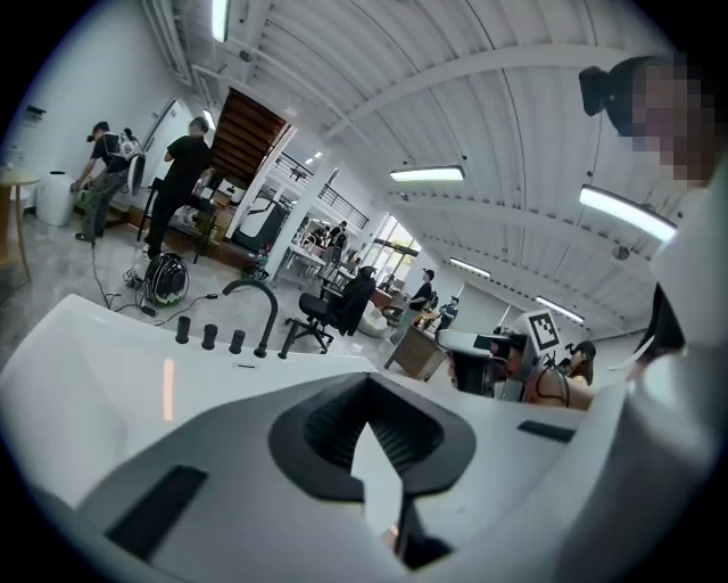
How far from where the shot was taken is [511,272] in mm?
3245

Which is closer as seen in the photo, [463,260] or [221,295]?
[221,295]

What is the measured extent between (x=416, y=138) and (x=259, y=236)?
296.7 cm

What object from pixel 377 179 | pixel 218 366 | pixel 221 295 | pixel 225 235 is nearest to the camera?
pixel 218 366

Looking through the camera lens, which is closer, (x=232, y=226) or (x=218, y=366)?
(x=218, y=366)

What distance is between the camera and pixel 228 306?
1.546 metres

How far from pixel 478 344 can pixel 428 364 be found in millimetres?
2217

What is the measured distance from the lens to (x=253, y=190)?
7.979ft

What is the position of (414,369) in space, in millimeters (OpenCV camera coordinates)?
(648, 1032, 2072)

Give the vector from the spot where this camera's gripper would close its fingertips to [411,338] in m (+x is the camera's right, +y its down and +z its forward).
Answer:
(0.596, 0.580, 2.037)

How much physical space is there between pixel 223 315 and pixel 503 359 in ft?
6.455

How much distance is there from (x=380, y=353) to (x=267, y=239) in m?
2.871

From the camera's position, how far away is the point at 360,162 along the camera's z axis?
2888 mm

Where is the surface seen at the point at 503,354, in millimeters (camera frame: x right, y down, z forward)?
(184, 86, 185)

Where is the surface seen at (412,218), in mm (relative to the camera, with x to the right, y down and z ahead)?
(1241, -1872, 4205)

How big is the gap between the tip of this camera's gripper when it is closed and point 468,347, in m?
0.157

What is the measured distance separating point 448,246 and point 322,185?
3.447 meters

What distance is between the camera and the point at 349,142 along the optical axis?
2.447 metres

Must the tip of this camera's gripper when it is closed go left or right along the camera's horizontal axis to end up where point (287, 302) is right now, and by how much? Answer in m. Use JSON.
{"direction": "left", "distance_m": 1.184}

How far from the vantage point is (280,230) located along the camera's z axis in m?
3.044

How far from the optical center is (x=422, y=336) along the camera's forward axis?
6.798 ft

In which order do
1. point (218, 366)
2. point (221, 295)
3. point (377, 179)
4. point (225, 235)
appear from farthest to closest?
point (377, 179)
point (225, 235)
point (221, 295)
point (218, 366)

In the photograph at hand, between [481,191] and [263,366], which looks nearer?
[263,366]

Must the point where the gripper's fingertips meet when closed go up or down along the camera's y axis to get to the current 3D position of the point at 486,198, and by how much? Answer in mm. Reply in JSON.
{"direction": "up", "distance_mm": 1377}

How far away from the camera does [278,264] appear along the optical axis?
2.826 metres

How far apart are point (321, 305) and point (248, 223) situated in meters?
2.306

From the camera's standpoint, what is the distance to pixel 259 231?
2792 mm
